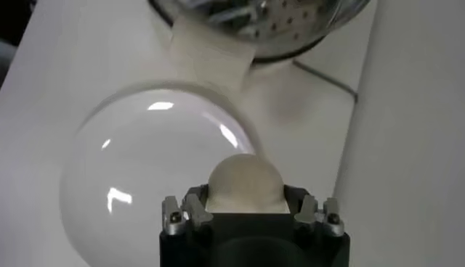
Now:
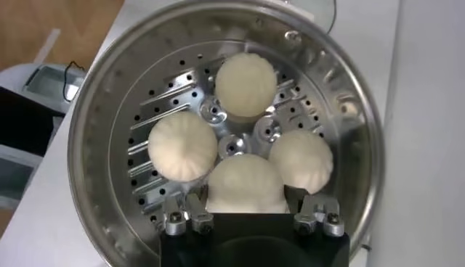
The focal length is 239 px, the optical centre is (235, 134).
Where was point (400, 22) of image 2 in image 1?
out of view
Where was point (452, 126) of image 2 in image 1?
out of view
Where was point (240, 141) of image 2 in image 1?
out of view
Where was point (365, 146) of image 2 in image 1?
out of view
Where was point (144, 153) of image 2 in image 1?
out of view
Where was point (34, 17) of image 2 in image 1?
out of view
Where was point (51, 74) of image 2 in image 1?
out of view
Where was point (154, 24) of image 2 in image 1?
out of view
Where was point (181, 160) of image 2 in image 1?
out of view
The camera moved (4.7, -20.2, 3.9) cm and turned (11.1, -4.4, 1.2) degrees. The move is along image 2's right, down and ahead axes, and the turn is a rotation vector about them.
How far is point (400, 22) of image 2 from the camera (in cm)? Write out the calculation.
Same point in image 1: out of view, so can't triangulate
Depth by eye ≈ 55.3 cm
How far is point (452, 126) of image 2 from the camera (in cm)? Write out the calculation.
Same point in image 1: out of view, so can't triangulate
Depth by eye ≈ 45.3 cm
